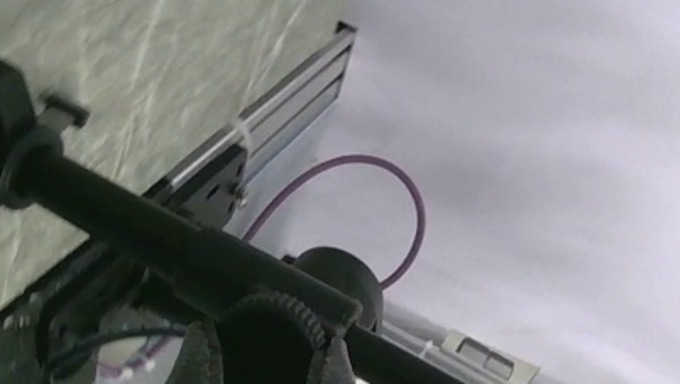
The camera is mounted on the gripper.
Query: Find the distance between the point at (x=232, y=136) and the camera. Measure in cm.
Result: around 49.6 cm
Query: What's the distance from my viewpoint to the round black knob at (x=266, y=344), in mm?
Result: around 130 mm
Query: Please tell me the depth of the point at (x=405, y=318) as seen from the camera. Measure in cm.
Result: around 78.5 cm
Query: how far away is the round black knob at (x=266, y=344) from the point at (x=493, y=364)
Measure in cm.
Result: around 68.8 cm
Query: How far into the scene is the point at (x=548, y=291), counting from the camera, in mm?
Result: around 698 mm
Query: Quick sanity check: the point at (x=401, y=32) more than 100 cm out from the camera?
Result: no
